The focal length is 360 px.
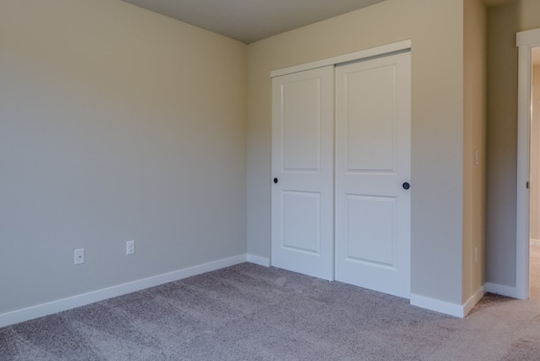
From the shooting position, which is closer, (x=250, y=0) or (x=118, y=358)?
(x=118, y=358)

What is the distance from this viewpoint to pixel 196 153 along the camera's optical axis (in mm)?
3531

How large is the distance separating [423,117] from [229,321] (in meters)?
2.05

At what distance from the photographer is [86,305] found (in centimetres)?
273

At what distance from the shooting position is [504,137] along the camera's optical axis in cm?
301

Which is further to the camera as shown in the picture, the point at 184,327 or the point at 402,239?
the point at 402,239

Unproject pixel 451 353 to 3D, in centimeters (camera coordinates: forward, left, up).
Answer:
(204, -103, -98)

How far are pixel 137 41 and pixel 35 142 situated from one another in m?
1.19

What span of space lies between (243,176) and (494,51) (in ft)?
8.54

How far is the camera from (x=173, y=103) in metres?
3.32

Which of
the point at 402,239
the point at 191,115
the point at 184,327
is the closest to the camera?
the point at 184,327

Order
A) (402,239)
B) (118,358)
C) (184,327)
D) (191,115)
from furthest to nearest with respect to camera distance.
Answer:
(191,115) > (402,239) > (184,327) > (118,358)

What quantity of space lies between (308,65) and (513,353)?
8.89ft

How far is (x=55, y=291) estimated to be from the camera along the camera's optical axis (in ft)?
8.52

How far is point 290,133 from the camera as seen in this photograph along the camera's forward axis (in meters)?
3.66

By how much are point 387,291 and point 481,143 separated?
1433 millimetres

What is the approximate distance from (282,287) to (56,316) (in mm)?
1755

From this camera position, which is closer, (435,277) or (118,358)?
(118,358)

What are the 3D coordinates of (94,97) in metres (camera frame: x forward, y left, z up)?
(2.79, 1.37, 0.65)

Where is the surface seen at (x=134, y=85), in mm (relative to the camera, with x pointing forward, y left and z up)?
(3038, 1147, 801)

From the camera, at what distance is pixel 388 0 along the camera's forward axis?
290cm

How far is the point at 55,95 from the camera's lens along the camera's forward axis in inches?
102

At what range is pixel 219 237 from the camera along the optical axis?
3768 mm
